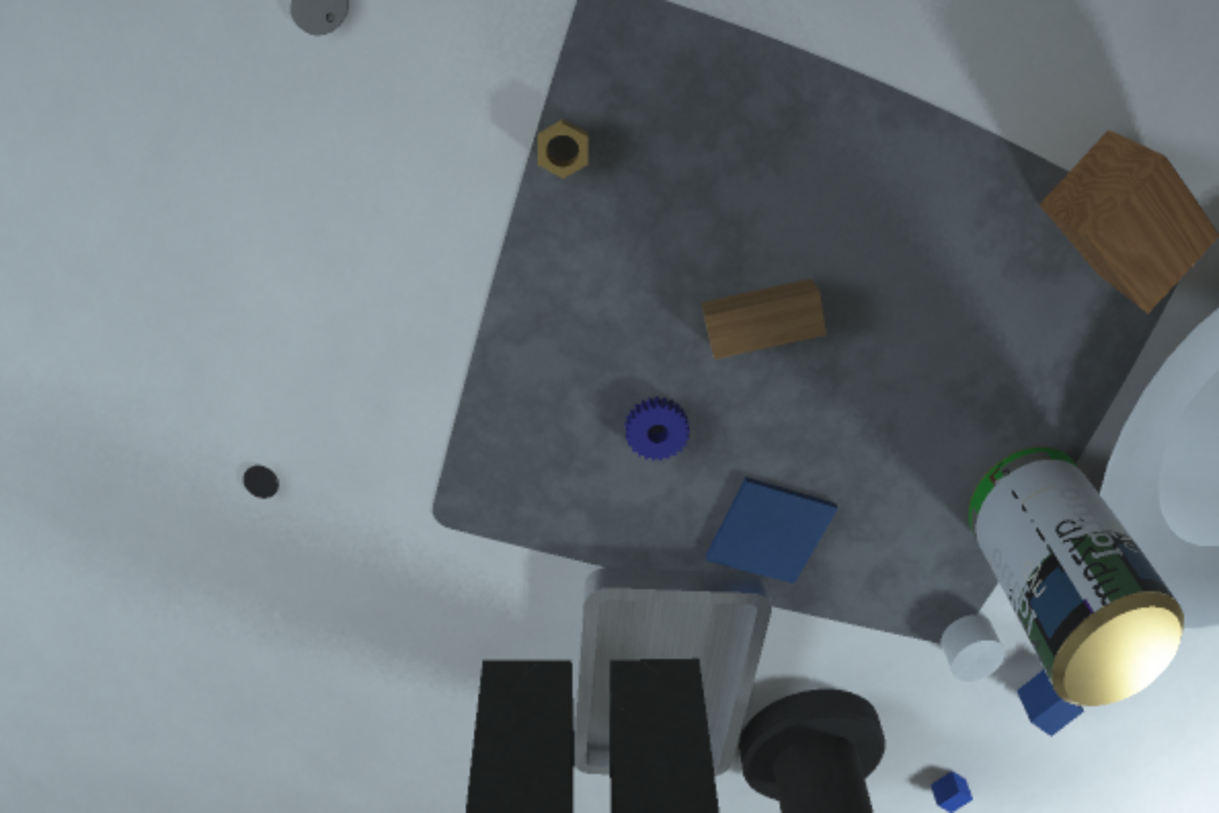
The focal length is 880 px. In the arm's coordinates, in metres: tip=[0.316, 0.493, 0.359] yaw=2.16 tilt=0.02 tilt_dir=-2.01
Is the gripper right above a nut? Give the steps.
Nut: at (559, 165)
Where the gripper would land: (592, 163)
Error right in the image ≈ -0.012 m
Error up in the image ≈ 0.001 m
Image right, in the arm's axes = (cos(yaw), sin(yaw)) = (cos(2.16), sin(2.16)) = (-0.556, 0.831)
Image up, in the arm's axes = (-sin(yaw), cos(yaw)) = (-0.831, -0.556)
Move = error right * image right + error up * image up = -0.012 * (-0.556, 0.831) + 0.001 * (-0.831, -0.556) = (0.006, -0.011) m
Target = tip + move = (0.316, 0.493) + (0.006, -0.011) = (0.322, 0.482) m
Distance to move = sqrt(0.006^2 + (-0.011)^2) = 0.013 m
Lined up (within 0.02 m)? 0.013 < 0.02, so yes
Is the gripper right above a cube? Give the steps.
Cube: at (1131, 218)
Where the gripper would land: (592, 163)
Error right in the image ≈ 0.212 m
Error up in the image ≈ 0.004 m
Image right, in the arm's axes = (cos(yaw), sin(yaw)) = (cos(2.16), sin(2.16)) = (-0.556, 0.831)
Image up, in the arm's axes = (-sin(yaw), cos(yaw)) = (-0.831, -0.556)
Move = error right * image right + error up * image up = 0.212 * (-0.556, 0.831) + 0.004 * (-0.831, -0.556) = (-0.121, 0.174) m
Target = tip + move = (0.316, 0.493) + (-0.121, 0.174) = (0.195, 0.667) m
Distance to move = sqrt((-0.121)^2 + 0.174^2) = 0.212 m
Lined up (within 0.02 m)? 0.212 >= 0.02, so no
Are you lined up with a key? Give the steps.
Key: at (315, 5)
Where the gripper would land: (592, 163)
Error right in the image ≈ -0.107 m
Error up in the image ≈ 0.070 m
Image right, in the arm's axes = (cos(yaw), sin(yaw)) = (cos(2.16), sin(2.16)) = (-0.556, 0.831)
Image up, in the arm's axes = (-sin(yaw), cos(yaw)) = (-0.831, -0.556)
Move = error right * image right + error up * image up = -0.107 * (-0.556, 0.831) + 0.070 * (-0.831, -0.556) = (0.001, -0.128) m
Target = tip + move = (0.316, 0.493) + (0.001, -0.128) = (0.317, 0.365) m
Distance to move = sqrt(0.001^2 + (-0.128)^2) = 0.128 m
Lined up (within 0.02 m)? 0.128 >= 0.02, so no
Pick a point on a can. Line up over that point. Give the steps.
Can: at (1074, 577)
Where the gripper would land: (592, 163)
Error right in the image ≈ 0.202 m
Error up in the image ≈ -0.137 m
Image right, in the arm's axes = (cos(yaw), sin(yaw)) = (cos(2.16), sin(2.16)) = (-0.556, 0.831)
Image up, in the arm's axes = (-sin(yaw), cos(yaw)) = (-0.831, -0.556)
Move = error right * image right + error up * image up = 0.202 * (-0.556, 0.831) + (-0.137) * (-0.831, -0.556) = (0.002, 0.244) m
Target = tip + move = (0.316, 0.493) + (0.002, 0.244) = (0.318, 0.737) m
Distance to move = sqrt(0.002^2 + 0.244^2) = 0.244 m
Lined up before moving (within 0.02 m)? 0.244 >= 0.02, so no
